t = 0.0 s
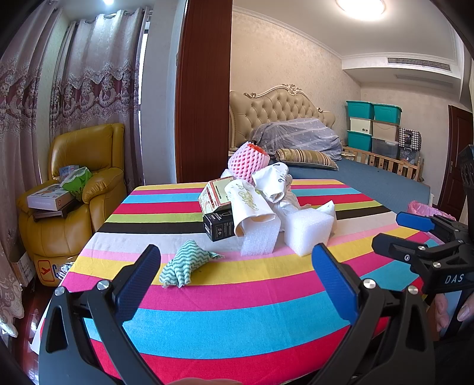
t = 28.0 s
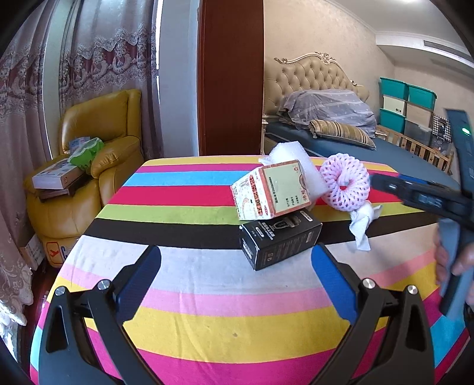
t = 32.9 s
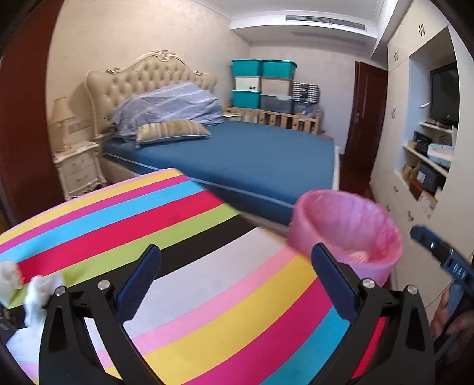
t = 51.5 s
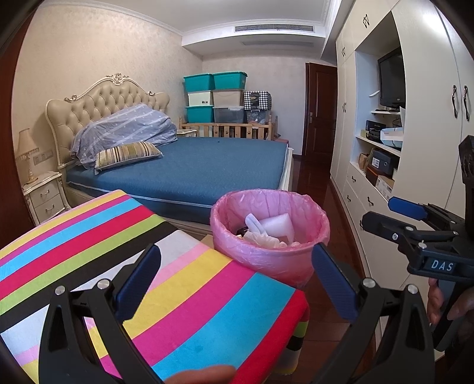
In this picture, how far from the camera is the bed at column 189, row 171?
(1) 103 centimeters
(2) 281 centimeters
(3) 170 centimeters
(1)
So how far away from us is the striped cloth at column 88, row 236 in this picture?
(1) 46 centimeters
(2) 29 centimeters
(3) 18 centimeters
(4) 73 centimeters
(2)
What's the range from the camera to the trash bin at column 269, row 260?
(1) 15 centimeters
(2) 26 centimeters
(2)
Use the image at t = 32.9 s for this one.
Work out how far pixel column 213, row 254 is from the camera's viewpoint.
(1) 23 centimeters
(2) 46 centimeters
(1)
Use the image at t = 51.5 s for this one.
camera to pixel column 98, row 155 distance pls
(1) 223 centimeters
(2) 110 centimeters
(2)
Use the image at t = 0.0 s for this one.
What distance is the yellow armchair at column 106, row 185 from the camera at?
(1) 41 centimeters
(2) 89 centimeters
(2)
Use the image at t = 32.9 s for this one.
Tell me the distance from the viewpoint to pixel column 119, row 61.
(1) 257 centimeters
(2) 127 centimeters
(2)
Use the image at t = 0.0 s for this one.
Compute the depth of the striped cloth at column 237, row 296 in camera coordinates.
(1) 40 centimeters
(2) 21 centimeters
(2)
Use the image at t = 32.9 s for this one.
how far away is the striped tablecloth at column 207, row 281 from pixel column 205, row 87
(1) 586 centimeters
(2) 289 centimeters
(2)
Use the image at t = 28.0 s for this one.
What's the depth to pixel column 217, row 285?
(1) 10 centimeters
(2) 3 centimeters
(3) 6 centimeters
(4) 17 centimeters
(4)
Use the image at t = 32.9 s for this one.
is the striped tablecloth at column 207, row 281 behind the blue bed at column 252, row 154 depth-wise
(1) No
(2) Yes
(1)
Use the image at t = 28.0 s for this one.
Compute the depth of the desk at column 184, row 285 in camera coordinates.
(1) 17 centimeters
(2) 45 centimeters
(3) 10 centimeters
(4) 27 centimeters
(1)
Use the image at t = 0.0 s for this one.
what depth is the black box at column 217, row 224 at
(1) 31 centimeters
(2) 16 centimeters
(1)
